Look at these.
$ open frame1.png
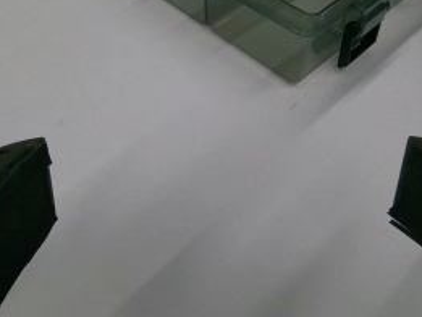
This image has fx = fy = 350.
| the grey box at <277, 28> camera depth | 6.2 inches. |
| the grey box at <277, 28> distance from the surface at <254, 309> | 4.6 inches. |
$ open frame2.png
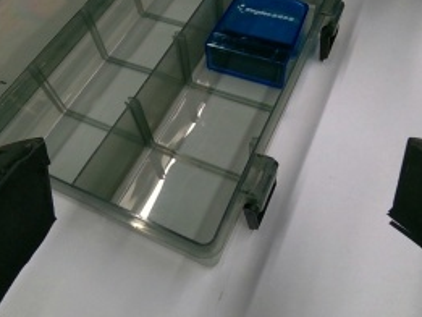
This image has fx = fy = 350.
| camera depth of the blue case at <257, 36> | 8.1 inches. |
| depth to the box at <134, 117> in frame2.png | 6.8 inches. |
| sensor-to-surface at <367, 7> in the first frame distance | 6.1 inches. |
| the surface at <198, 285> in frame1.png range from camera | 5.0 inches. |
